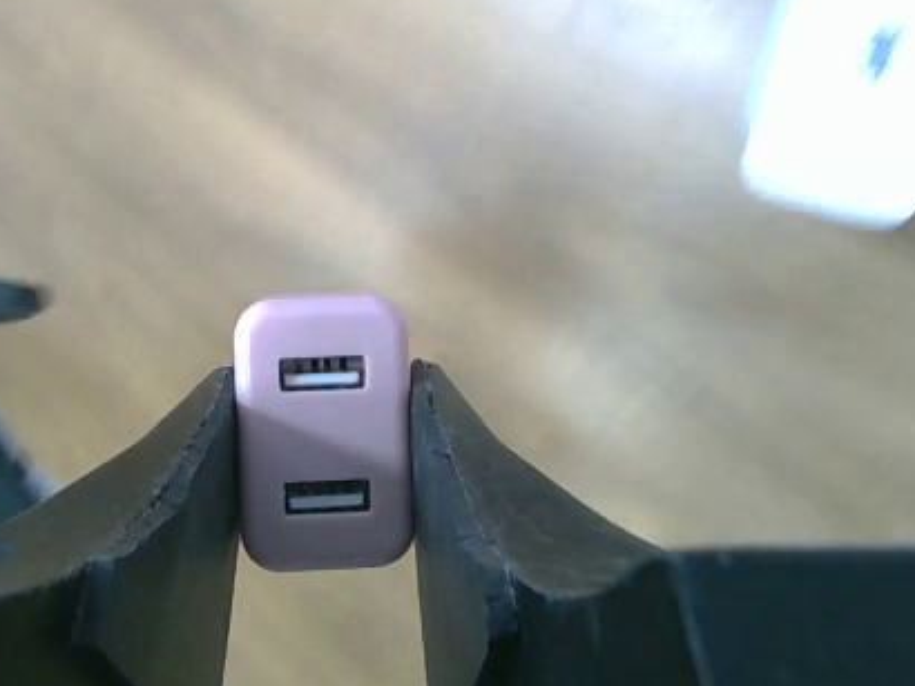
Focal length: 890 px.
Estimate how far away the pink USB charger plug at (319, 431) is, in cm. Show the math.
True span ~ 2.4 cm
Opposite edges: (240, 433), (408, 430)
Apparent span = sqrt((408 - 240)**2 + (433 - 430)**2) = 168 px
Depth = focal length * true span / apparent span = 890 * 2.4 / 168 = 12.7 cm
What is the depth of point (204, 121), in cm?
36.2
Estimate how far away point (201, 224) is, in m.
0.366
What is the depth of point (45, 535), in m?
0.081
